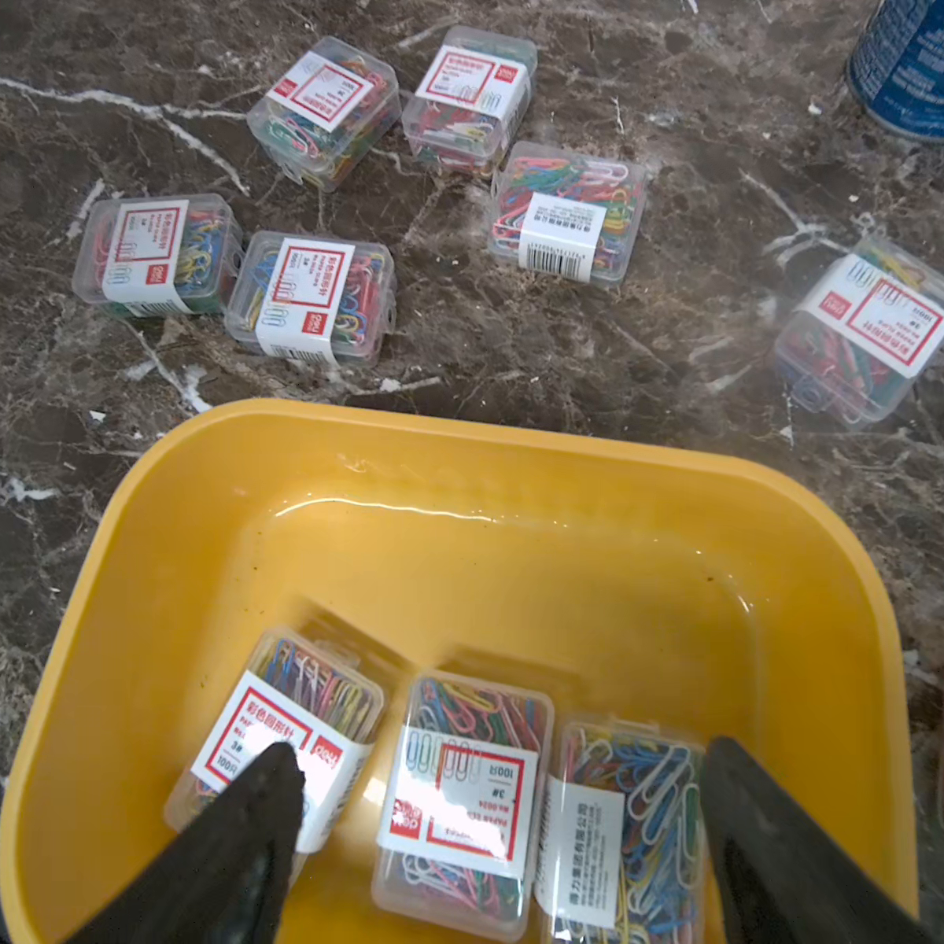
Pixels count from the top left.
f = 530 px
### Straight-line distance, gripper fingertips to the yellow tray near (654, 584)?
0.136 metres.

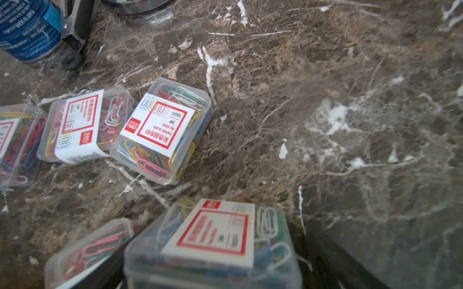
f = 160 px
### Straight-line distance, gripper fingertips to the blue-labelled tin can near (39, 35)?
0.304 metres.

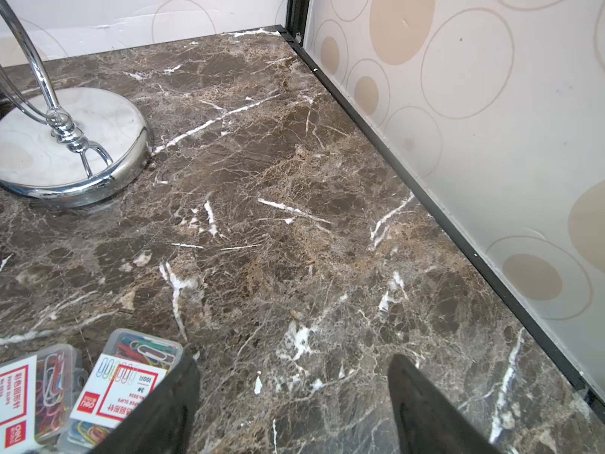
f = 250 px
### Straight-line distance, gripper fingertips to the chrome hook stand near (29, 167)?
0.306 metres.

